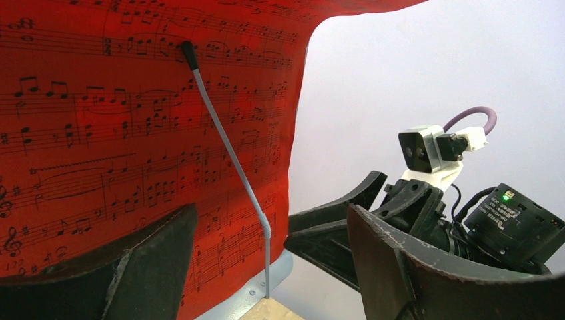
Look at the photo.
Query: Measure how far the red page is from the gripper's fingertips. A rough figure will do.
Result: 8 cm
